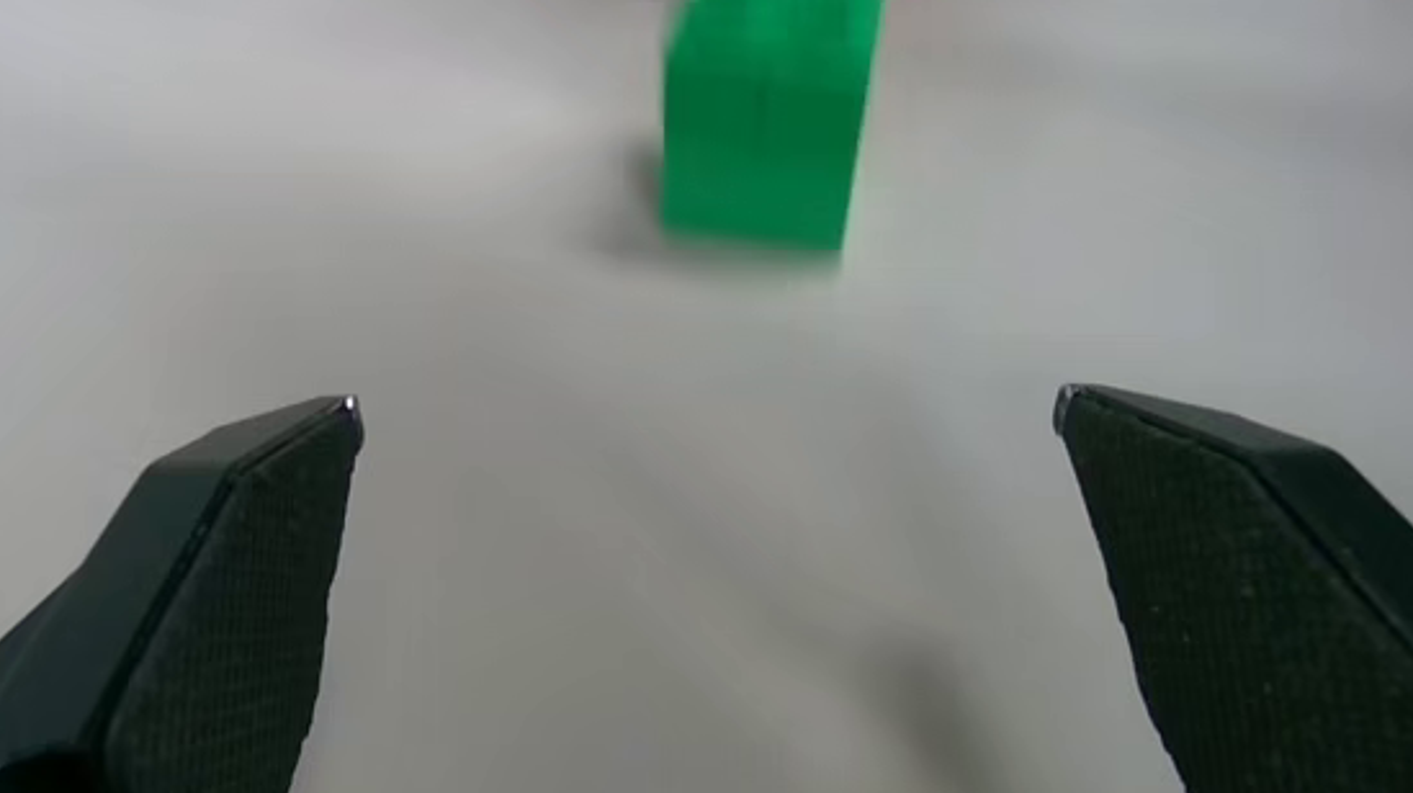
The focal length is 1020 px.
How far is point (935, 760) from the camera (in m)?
0.107
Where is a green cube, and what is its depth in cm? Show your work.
Location: (768, 93)
Edge pixels: (664, 80), (865, 106)
Size in the image = √((865 − 664)² + (106 − 80)²) = 203 px
Physical size ≈ 3.1 cm
Depth = focal length × physical size ÷ size in the image = 1020 × 3.1 ÷ 203 = 15.6 cm
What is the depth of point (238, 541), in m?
0.071
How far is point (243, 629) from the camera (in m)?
0.071
